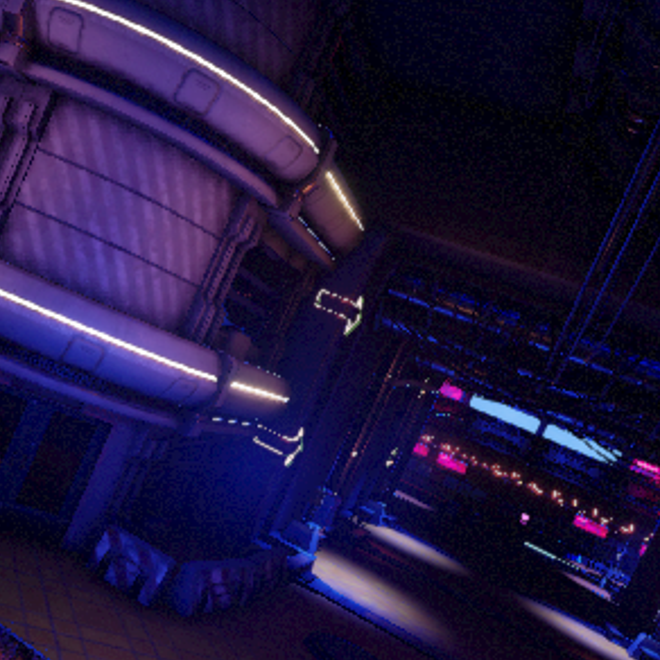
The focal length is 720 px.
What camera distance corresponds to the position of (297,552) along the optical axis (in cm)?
2001

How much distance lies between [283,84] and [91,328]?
604 centimetres

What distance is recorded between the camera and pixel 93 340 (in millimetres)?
11392

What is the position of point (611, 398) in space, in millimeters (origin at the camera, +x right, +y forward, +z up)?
(7280, 21132, -1933)

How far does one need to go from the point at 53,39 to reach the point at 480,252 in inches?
420

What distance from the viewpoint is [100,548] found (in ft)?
42.1

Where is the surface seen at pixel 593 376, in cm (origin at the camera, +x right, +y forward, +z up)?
(702, 2175, -137)

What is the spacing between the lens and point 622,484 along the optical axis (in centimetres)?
5158

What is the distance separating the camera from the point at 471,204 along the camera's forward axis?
720 inches

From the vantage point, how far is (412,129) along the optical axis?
62.5 ft

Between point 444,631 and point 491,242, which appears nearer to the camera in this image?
point 491,242

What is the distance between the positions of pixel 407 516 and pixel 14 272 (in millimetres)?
34731

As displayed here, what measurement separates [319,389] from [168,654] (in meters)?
10.1

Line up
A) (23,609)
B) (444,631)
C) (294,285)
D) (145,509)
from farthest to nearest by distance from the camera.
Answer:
1. (444,631)
2. (294,285)
3. (145,509)
4. (23,609)

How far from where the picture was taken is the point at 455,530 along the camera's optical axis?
4650 centimetres

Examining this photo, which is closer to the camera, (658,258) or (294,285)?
(658,258)

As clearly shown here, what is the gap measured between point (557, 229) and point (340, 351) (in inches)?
246

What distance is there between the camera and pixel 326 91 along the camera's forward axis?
16557 millimetres

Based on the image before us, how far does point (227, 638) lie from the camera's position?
505 inches

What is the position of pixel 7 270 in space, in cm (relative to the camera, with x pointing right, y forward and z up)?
(-524, 1104, 97)

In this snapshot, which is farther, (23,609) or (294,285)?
(294,285)

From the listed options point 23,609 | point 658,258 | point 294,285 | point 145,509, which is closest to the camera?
point 23,609

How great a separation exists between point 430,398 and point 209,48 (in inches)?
1463
